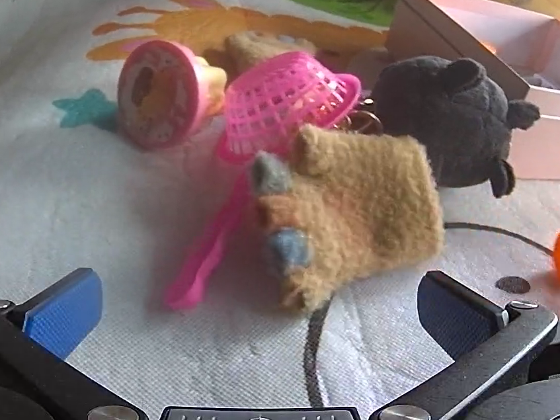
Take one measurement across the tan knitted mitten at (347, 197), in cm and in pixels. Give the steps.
True size ≈ 6.3 cm
Edge pixels: (331, 130), (368, 277)
Apparent size = √((368 - 331)² + (277 - 130)²) = 152 px
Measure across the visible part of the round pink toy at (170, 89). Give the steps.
True size ≈ 5.3 cm
Edge pixels: (160, 149), (179, 44)
Apparent size = √((179 - 160)² + (149 - 44)²) = 107 px
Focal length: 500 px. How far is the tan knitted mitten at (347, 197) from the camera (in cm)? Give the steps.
Distance from the camera = focal length × true size / apparent size = 500 × 6.3 / 152 = 20.7 cm
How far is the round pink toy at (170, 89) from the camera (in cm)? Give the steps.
Distance from the camera = focal length × true size / apparent size = 500 × 5.3 / 107 = 24.8 cm
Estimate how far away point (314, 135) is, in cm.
19.4
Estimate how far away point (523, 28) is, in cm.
44.7
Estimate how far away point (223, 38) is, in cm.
38.6
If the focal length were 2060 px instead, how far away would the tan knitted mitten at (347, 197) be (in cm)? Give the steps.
Distance from the camera = focal length × true size / apparent size = 2060 × 6.3 / 152 = 85.4 cm
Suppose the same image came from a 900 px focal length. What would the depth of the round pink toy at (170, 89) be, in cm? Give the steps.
Distance from the camera = focal length × true size / apparent size = 900 × 5.3 / 107 = 44.6 cm
